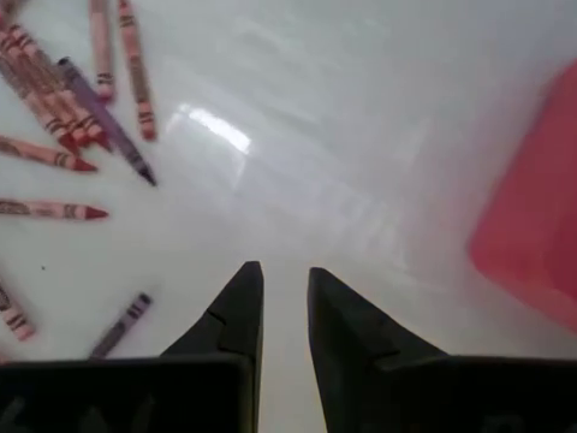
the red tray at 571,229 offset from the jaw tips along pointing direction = 125 millimeters
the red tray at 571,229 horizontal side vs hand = Right
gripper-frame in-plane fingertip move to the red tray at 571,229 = 187 millimeters right; 34 millimeters down
